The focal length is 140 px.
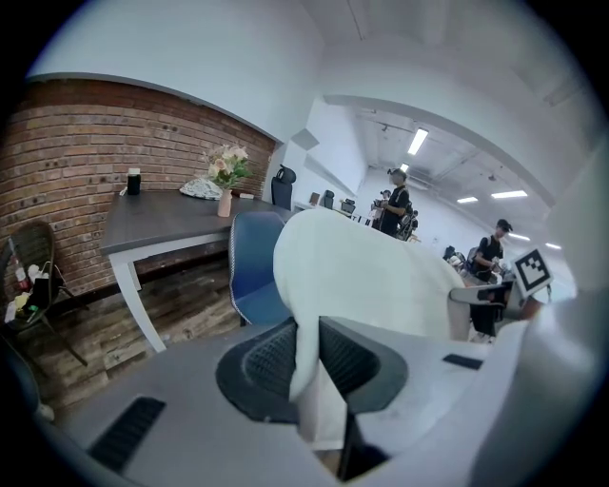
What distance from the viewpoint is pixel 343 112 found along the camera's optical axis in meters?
2.091

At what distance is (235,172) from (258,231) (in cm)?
28.0

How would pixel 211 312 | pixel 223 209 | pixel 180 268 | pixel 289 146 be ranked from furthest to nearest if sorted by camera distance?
pixel 289 146 > pixel 180 268 > pixel 211 312 > pixel 223 209

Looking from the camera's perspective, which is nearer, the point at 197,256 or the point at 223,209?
the point at 223,209

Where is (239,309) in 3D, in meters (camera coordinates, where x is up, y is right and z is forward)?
(-0.295, -0.307, 0.584)

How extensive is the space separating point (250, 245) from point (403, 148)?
5.036 m

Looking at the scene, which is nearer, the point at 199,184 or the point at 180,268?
the point at 199,184

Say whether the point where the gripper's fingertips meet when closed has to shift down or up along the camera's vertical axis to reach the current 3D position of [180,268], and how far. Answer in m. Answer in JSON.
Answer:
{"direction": "down", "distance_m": 0.177}

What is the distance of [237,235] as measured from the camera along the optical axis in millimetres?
542

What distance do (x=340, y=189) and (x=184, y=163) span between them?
405.5cm

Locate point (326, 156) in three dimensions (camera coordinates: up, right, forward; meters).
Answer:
(1.610, 0.360, 2.359)

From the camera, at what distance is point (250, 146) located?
124.8 centimetres

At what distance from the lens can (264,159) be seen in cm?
147.2

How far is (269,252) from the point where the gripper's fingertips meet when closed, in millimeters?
644

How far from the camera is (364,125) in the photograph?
2.895 m

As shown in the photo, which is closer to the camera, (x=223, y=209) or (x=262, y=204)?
(x=223, y=209)

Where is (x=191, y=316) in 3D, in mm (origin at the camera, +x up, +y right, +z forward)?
(-519, -834, 810)

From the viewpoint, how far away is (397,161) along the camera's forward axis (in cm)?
434.4

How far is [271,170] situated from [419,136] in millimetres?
2930

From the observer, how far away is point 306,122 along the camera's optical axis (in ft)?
4.121

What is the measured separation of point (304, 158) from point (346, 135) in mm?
1771

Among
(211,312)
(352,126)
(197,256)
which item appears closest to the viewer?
(211,312)

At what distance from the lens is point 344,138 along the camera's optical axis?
103.24 inches

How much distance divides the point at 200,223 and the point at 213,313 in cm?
78.3

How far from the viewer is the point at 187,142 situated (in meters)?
0.752

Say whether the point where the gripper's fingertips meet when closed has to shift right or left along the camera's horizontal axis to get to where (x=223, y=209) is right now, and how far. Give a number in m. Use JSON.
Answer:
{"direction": "left", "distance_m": 0.404}

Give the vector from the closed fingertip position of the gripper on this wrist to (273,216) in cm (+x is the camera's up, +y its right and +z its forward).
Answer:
(20.5, -18.7, 63.7)
